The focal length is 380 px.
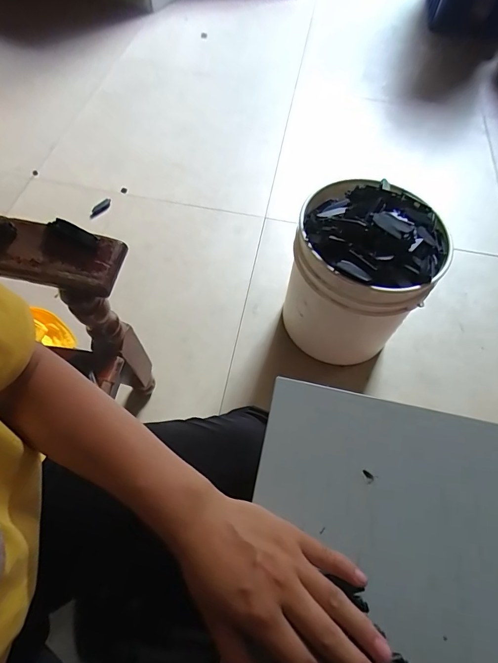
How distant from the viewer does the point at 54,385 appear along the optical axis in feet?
1.001

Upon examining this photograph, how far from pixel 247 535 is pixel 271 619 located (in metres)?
0.051

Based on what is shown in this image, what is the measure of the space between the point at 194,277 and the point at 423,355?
0.663 metres

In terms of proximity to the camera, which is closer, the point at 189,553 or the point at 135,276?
the point at 189,553

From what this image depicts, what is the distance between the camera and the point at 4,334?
27.2 centimetres

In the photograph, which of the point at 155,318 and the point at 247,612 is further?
the point at 155,318

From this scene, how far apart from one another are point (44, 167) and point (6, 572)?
4.884ft

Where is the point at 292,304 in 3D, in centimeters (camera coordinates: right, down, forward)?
(10.4, -6.4, 91.2)

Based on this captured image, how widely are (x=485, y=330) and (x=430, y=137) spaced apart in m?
1.103

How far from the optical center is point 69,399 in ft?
1.004

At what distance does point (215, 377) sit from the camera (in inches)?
38.09

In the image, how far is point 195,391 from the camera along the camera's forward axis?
3.122 feet

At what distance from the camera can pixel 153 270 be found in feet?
3.676

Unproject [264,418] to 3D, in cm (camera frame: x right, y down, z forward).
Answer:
(1.8, 10.6, 46.3)

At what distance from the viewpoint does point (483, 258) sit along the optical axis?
45.04 inches

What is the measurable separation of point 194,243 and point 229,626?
1058mm

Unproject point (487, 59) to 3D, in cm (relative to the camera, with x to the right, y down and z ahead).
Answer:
(110.0, -125.4, 176.0)

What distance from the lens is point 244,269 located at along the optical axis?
1.122 m

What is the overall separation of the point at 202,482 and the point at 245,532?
0.168 feet

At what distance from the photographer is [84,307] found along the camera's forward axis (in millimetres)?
543

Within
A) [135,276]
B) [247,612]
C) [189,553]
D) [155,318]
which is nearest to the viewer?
[247,612]

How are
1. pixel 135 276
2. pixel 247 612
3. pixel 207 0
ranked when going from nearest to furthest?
1. pixel 247 612
2. pixel 135 276
3. pixel 207 0
